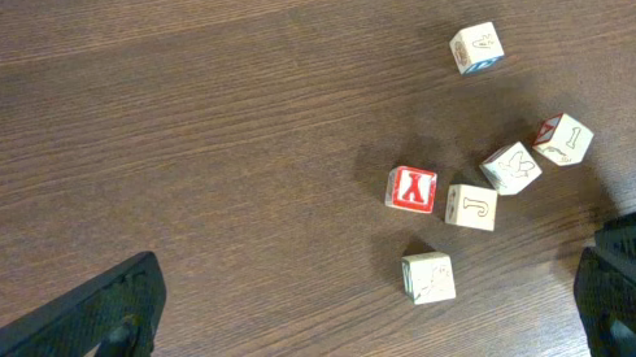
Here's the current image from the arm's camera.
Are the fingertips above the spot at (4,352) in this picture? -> yes
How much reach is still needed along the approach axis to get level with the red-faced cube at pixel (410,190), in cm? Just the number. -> 18.8
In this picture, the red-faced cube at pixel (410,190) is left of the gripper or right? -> right
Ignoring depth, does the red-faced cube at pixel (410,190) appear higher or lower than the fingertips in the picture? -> higher
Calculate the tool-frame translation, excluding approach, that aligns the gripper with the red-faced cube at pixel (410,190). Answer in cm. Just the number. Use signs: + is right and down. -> [2.8, 10.9]
